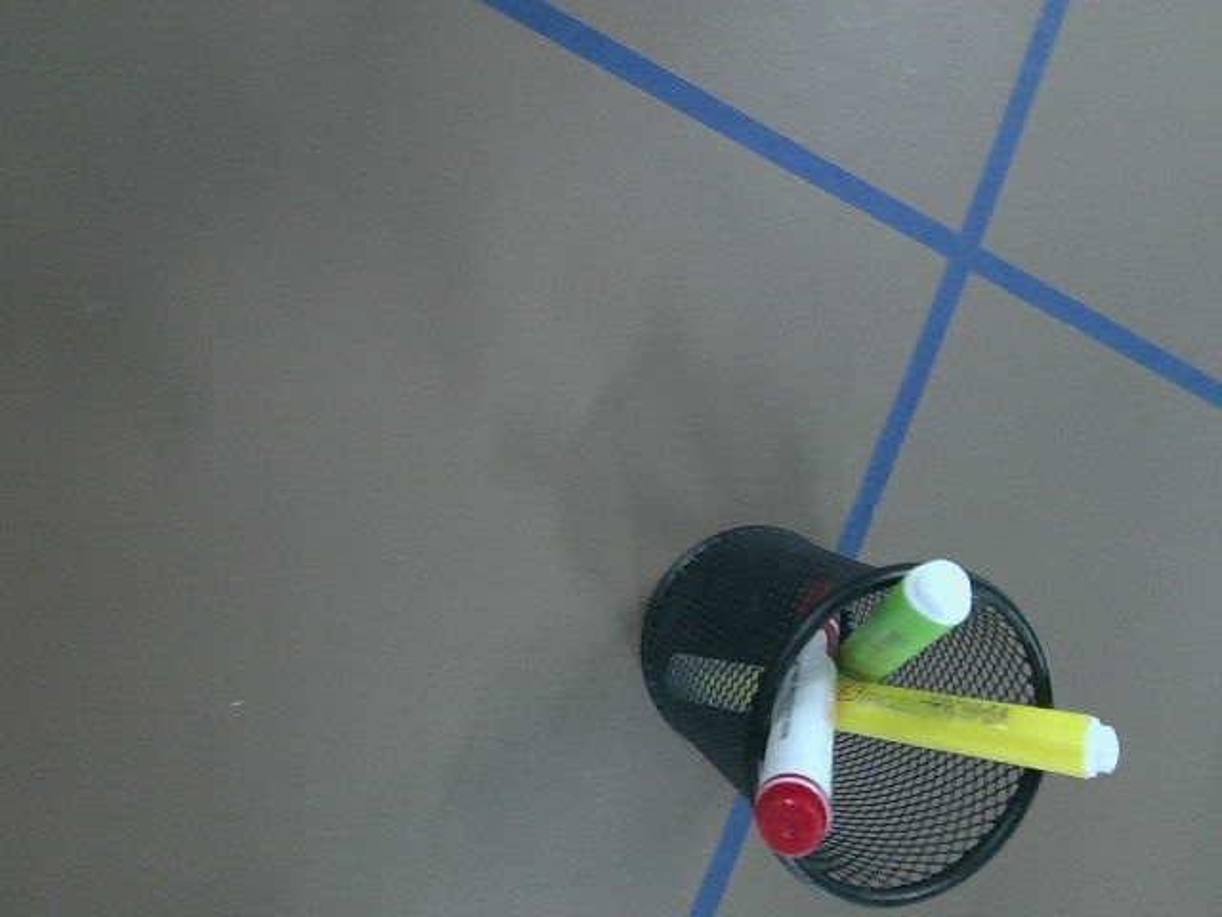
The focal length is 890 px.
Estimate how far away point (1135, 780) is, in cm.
38.0
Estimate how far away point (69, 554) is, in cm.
25.8
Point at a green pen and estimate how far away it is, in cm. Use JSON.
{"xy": [927, 602], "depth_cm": 22.4}
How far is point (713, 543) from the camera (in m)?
0.312
